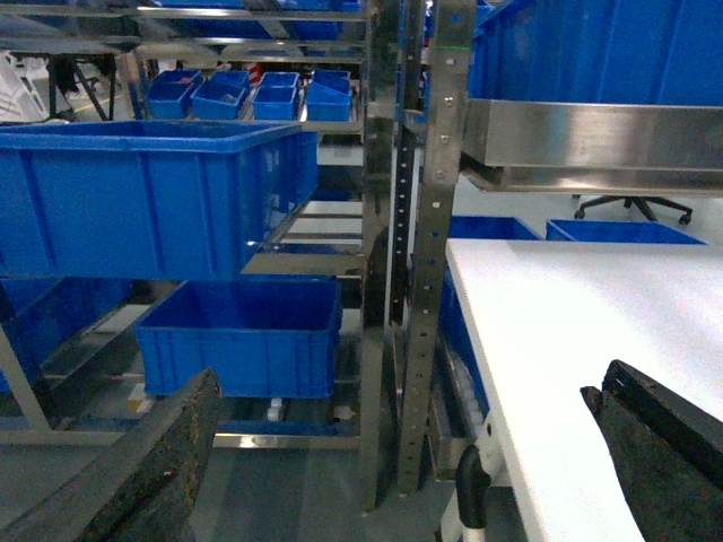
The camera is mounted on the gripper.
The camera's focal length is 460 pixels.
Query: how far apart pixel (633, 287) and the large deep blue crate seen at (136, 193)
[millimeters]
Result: 591 mm
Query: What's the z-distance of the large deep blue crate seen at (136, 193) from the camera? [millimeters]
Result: 515 mm
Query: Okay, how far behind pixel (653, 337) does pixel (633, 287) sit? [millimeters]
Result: 88 mm
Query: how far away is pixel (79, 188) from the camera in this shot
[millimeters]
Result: 514 mm
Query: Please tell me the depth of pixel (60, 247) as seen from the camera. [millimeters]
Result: 548 mm
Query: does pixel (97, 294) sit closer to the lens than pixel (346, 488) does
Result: Nope
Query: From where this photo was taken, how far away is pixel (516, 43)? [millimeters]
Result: 670 mm
